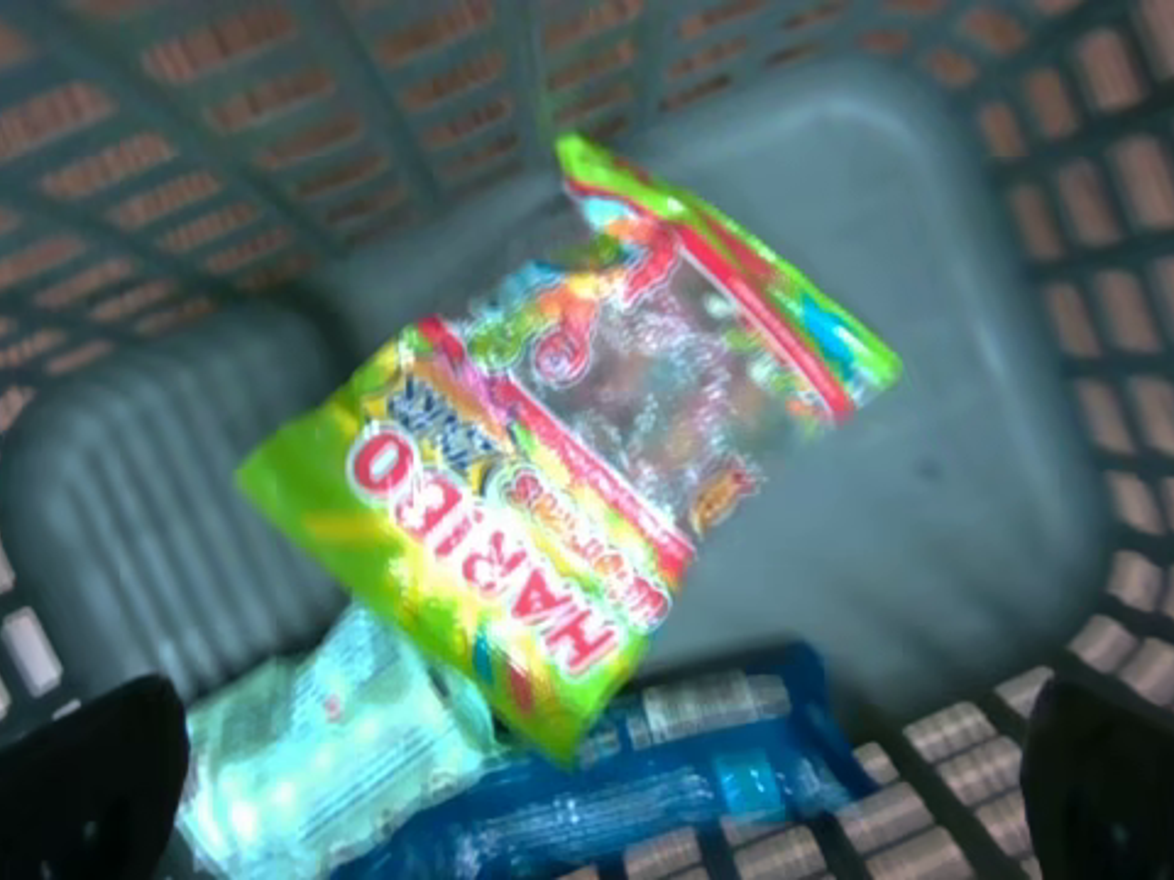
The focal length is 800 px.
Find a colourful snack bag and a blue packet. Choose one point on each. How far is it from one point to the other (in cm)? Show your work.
Colourful snack bag: pixel (505, 480), depth ≈ 25.5 cm
Blue packet: pixel (717, 746), depth ≈ 26.0 cm
Difference across the image ≈ 11.2 cm
Depth difference = 26.0 − 25.5 = 0.5 cm
Straight-line distance = √(difference across the image² + depth difference²) = √(11.2² + 0.5²) = 11.2 cm
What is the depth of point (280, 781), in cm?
25.0
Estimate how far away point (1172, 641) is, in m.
0.254
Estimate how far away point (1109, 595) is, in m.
0.281
